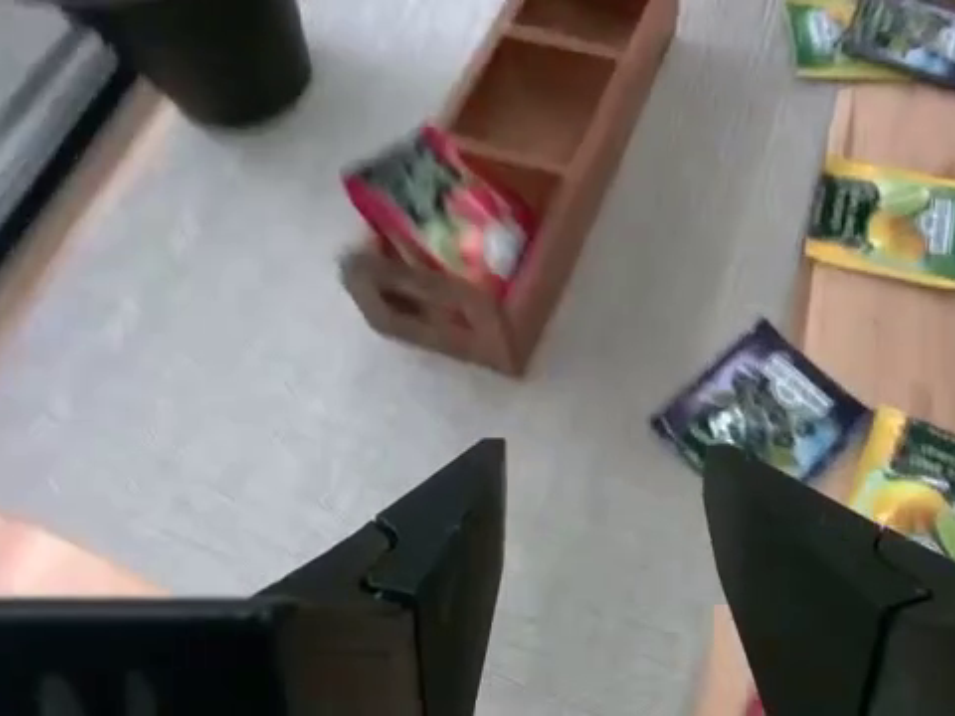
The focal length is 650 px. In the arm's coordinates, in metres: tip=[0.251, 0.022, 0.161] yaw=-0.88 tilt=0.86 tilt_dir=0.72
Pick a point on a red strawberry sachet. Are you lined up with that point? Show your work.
Red strawberry sachet: at (450, 225)
Going straight down, the gripper lands at: (603, 618)
Offset right in the image ≈ -0.060 m
Offset up in the image ≈ 0.147 m
Image right, in the arm's axes = (cos(yaw), sin(yaw)) = (cos(-0.88), sin(-0.88)) = (0.637, -0.771)
Image up, in the arm's axes = (-sin(yaw), cos(yaw)) = (0.771, 0.637)
Move = offset right × image right + offset up × image up = -0.060 × (0.637, -0.771) + 0.147 × (0.771, 0.637) = (0.075, 0.140) m
Target = tip + move = (0.251, 0.022) + (0.075, 0.140) = (0.326, 0.162) m
Length of the move = √(0.075² + 0.140²) = 0.159 m
Lined up (within 0.02 m)? 0.159 ≥ 0.02, so no
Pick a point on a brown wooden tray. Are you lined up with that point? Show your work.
Brown wooden tray: at (544, 108)
Going straight down, the gripper lands at: (603, 618)
Offset right in the image ≈ -0.025 m
Offset up in the image ≈ 0.259 m
Image right, in the arm's axes = (cos(yaw), sin(yaw)) = (cos(-0.88), sin(-0.88)) = (0.637, -0.771)
Image up, in the arm's axes = (-sin(yaw), cos(yaw)) = (0.771, 0.637)
Move = offset right × image right + offset up × image up = -0.025 × (0.637, -0.771) + 0.259 × (0.771, 0.637) = (0.184, 0.184) m
Target = tip + move = (0.251, 0.022) + (0.184, 0.184) = (0.435, 0.206) m
Length of the move = √(0.184² + 0.184²) = 0.260 m
Lined up (within 0.02 m)? 0.260 ≥ 0.02, so no
